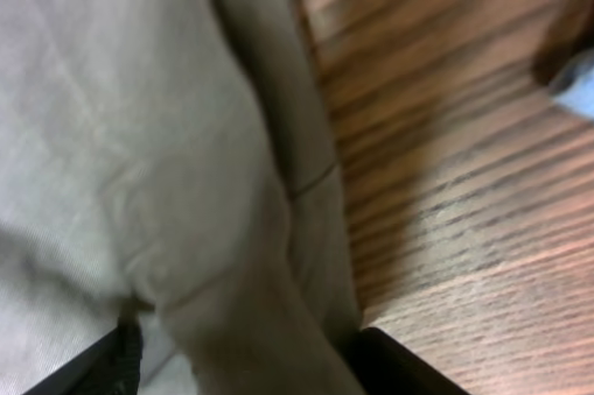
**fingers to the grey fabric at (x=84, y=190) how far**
54 mm

